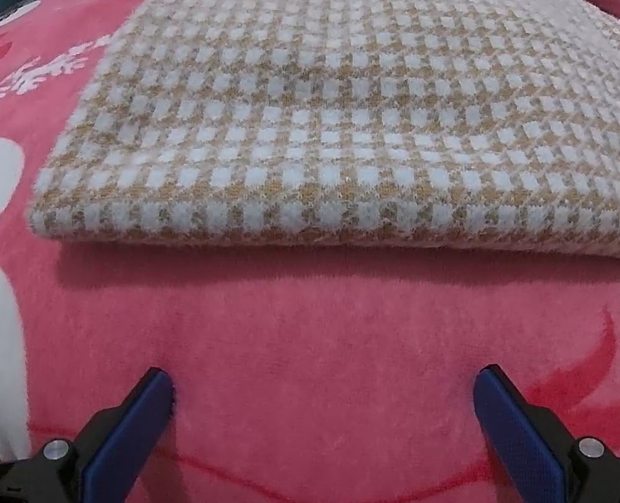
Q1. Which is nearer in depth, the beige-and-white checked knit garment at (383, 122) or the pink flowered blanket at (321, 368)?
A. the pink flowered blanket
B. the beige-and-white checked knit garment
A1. A

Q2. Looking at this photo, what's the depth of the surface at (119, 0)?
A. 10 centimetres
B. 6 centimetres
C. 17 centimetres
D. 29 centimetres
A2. D

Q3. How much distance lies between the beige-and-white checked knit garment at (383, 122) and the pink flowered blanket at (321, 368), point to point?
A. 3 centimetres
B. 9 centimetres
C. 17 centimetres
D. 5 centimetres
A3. B

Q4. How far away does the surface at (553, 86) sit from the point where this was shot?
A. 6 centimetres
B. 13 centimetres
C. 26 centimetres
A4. B

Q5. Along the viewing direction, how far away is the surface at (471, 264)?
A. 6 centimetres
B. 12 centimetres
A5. B

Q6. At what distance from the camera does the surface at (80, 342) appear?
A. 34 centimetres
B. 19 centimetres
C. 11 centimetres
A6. C

